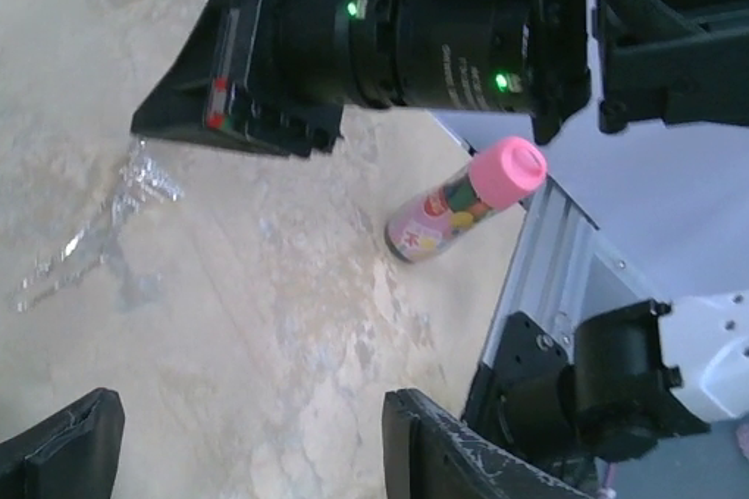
fingertips to the small pink cylinder at (501, 175) along approach axis: 26.1 cm
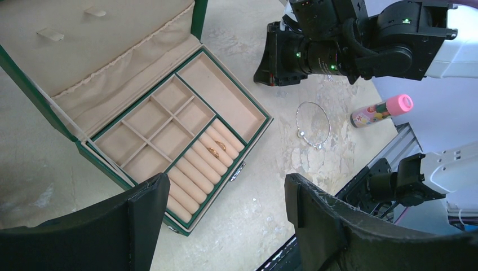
fingertips to the box at (113, 68) along approach axis: 15.0 cm
